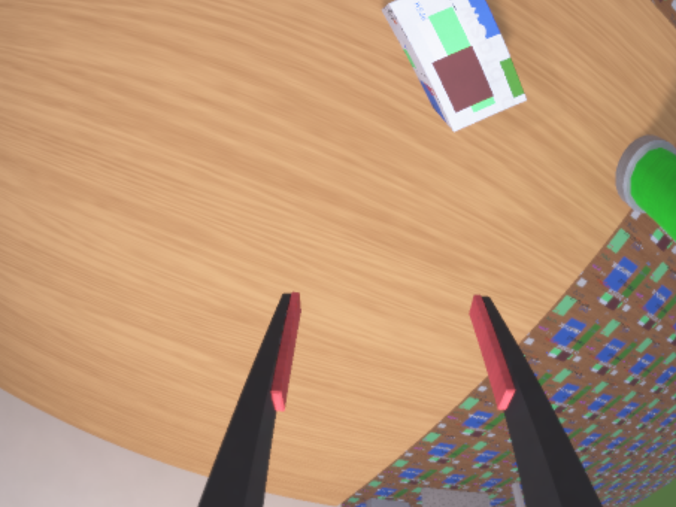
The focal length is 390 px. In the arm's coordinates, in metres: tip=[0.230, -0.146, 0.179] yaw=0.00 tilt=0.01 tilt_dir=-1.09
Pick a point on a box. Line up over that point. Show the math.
Box: at (455, 49)
Where the gripper would land: (367, 113)
Offset right in the image ≈ 0.054 m
Offset up in the image ≈ 0.067 m
Image right, in the arm's axes = (cos(yaw), sin(yaw)) = (cos(0.00), sin(0.00)) = (1.000, 0.000)
Image up, in the arm's axes = (-sin(yaw), cos(yaw)) = (0.000, 1.000)
Move = offset right * image right + offset up * image up = 0.054 * (1.000, 0.000) + 0.067 * (0.000, 1.000) = (0.054, 0.067) m
New position = tip + move = (0.230, -0.146) + (0.054, 0.067) = (0.284, -0.079) m
Length of the move = sqrt(0.054^2 + 0.067^2) = 0.086 m
Already lined up (within 0.02 m)? 0.086 >= 0.02, so no
